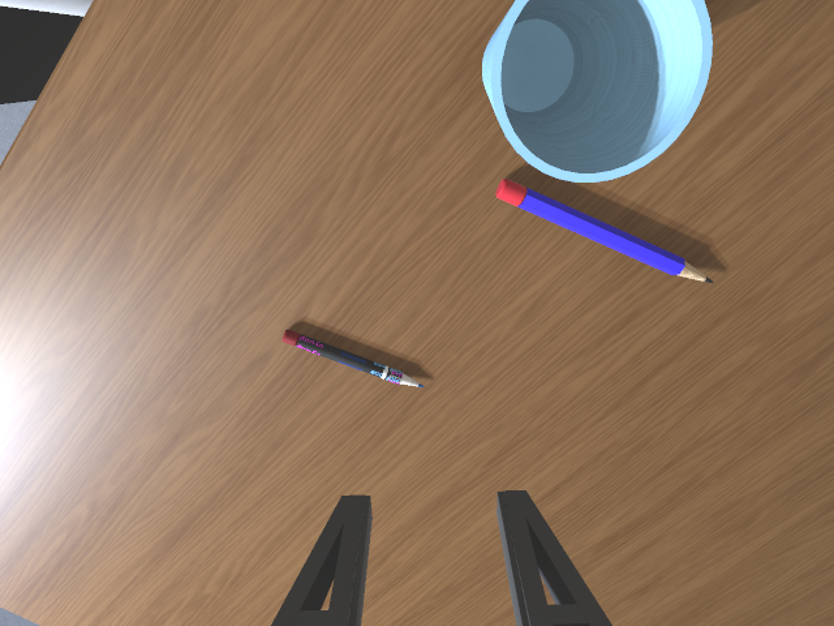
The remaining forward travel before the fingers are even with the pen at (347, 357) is 0.199 meters.
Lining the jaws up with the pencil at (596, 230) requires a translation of 0.090 meters right and 0.005 meters up.
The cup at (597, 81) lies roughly 0.199 meters from the fingertips.
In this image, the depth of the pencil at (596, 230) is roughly 0.287 meters.
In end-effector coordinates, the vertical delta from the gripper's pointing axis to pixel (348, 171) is 0.034 meters up.
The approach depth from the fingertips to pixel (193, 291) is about 0.204 meters.
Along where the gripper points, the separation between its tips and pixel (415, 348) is 0.207 meters.
